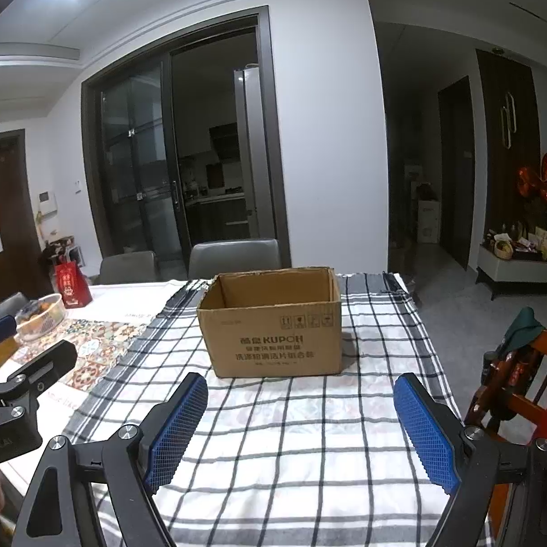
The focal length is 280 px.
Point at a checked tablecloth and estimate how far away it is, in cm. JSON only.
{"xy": [297, 437], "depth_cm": 36.8}
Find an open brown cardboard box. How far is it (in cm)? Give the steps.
Position in the image: (274, 325)
Opposite edges: (200, 329), (341, 319)
Size in pixels = sqrt((341 - 200)**2 + (329 - 319)**2) = 141 px
True size ~ 22.8 cm
Distance = focal length * true size / size in pixels = 280 * 22.8 / 141 = 45.3 cm
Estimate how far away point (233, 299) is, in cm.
56.9
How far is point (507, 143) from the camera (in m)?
1.637
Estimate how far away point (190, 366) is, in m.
0.527
